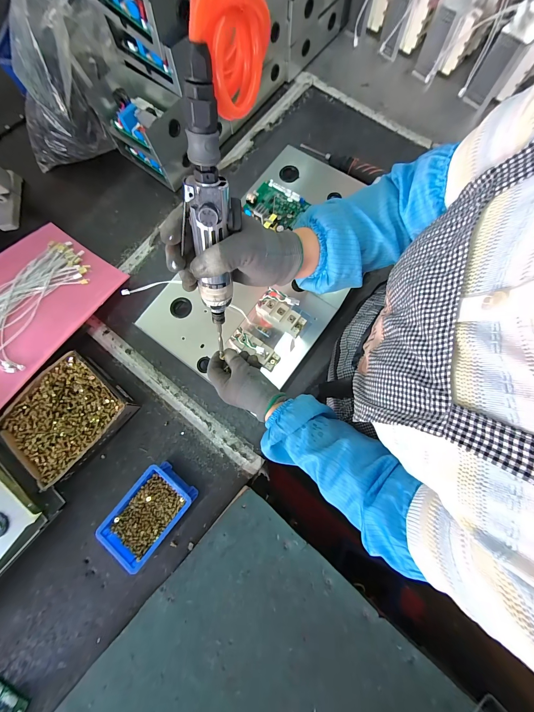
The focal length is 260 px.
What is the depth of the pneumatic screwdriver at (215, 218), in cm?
28.2
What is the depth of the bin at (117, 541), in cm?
47.4
